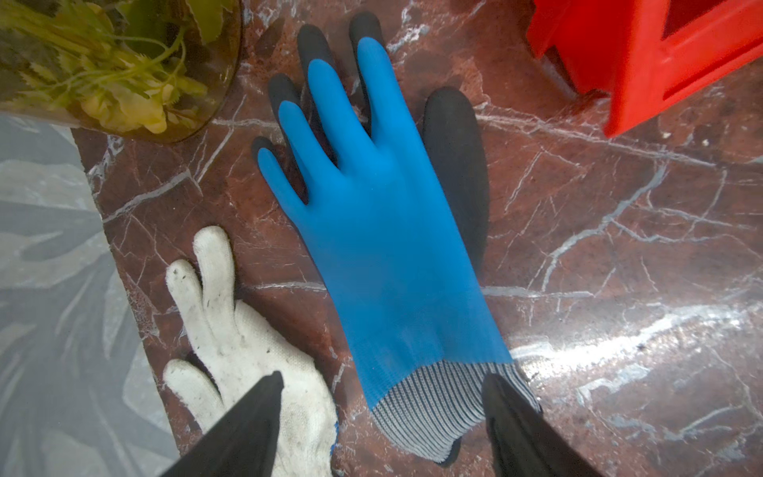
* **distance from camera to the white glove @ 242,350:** 0.182 m.
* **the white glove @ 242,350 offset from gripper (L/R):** Left by 0.094 m.
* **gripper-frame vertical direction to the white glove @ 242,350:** Down.
